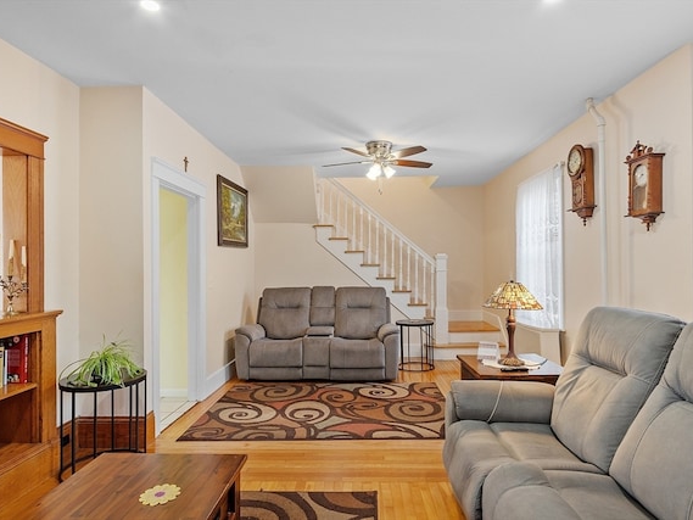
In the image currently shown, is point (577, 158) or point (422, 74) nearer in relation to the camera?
point (422, 74)

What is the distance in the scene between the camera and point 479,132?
4.43m

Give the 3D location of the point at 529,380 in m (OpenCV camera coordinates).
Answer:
(1.12, 0.74, 2.85)

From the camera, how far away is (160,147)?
3.58 metres

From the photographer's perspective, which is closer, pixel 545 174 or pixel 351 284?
pixel 545 174

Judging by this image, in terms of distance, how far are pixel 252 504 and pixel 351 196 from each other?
192 inches

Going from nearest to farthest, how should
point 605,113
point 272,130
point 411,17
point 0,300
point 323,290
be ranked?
point 411,17
point 0,300
point 605,113
point 272,130
point 323,290

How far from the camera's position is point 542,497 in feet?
4.72

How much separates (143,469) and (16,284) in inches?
56.2

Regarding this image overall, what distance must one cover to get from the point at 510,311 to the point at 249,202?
13.3ft

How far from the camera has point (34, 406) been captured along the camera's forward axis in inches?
109

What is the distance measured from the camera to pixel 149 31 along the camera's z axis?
2512mm

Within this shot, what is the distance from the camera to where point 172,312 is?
471 centimetres

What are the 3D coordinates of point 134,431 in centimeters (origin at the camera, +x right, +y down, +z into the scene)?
(-146, 119, 325)

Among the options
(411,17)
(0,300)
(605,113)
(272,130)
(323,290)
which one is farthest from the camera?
(323,290)

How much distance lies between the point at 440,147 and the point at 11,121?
147 inches

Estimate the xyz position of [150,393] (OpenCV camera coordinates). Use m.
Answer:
(-1.42, 0.97, 3.40)

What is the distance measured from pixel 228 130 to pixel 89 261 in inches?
68.6

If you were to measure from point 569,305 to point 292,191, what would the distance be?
3.51 metres

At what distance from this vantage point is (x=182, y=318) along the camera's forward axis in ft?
15.4

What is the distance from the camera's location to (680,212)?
2812 millimetres

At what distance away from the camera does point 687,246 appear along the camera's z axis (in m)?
2.74

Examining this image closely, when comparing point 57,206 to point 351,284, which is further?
point 351,284
